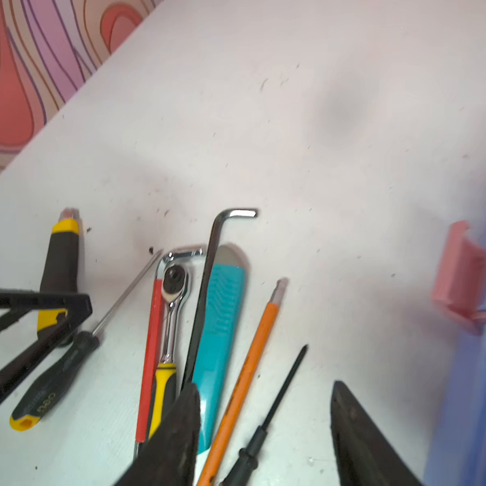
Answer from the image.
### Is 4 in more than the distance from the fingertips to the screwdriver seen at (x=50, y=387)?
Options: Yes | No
No

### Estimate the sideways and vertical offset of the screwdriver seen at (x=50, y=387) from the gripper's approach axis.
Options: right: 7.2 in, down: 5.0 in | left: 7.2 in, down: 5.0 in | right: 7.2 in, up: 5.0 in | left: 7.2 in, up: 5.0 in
left: 7.2 in, down: 5.0 in

